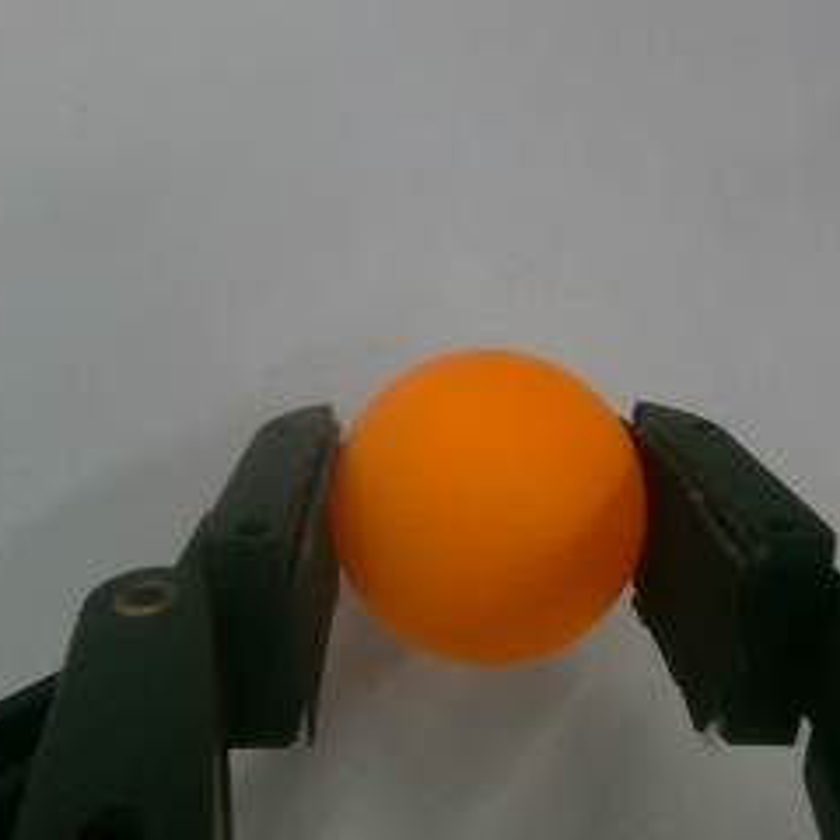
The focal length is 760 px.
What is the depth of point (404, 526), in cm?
7.6
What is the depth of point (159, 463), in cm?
13.2
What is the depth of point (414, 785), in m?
0.12
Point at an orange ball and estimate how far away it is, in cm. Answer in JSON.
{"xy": [488, 491], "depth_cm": 7.0}
